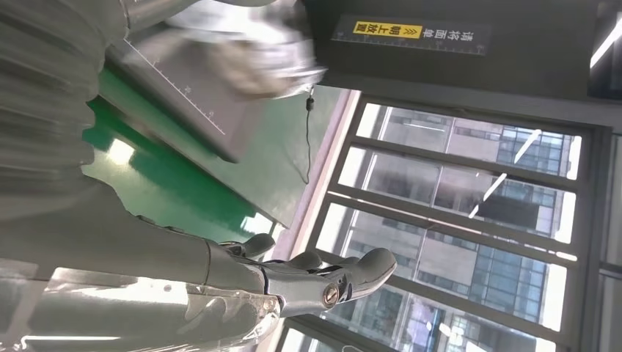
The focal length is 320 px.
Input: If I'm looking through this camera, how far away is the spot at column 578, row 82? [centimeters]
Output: approx. 31.5 cm
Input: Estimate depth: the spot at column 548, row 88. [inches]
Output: approx. 12.7 in
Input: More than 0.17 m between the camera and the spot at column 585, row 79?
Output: yes
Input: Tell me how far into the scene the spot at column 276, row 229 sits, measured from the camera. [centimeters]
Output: approx. 70.7 cm
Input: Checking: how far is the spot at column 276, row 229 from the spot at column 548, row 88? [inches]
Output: approx. 21.3 in
